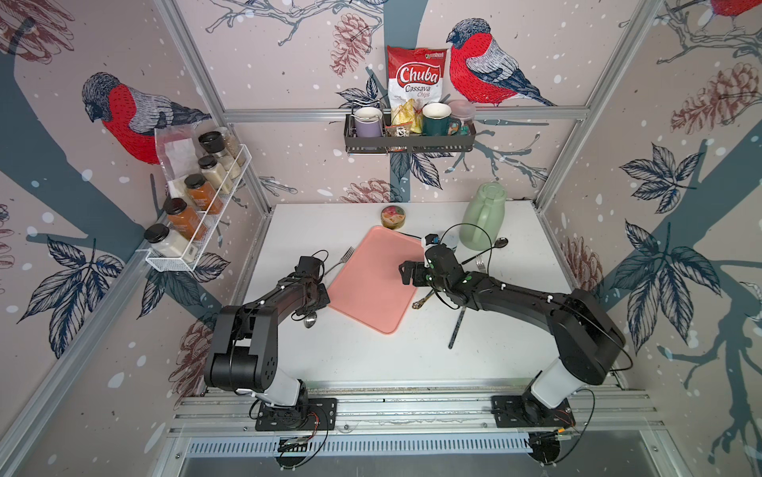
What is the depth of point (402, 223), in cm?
115.4
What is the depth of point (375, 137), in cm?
85.2
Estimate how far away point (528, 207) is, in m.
1.244
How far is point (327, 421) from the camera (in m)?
0.731
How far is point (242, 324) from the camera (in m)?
0.509
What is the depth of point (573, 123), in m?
1.008
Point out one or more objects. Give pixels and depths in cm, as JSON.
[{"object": "patterned handle steel fork", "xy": [453, 334], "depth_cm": 87.4}, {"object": "round gold tin", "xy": [393, 217], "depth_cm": 115.2}, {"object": "white wire spice rack", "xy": [247, 154], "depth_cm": 93.5}, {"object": "dark green mug", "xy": [437, 119], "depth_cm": 80.9}, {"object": "pink lidded clear container", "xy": [466, 114], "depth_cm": 85.1}, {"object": "brown spice jar back", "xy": [231, 143], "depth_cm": 86.3}]
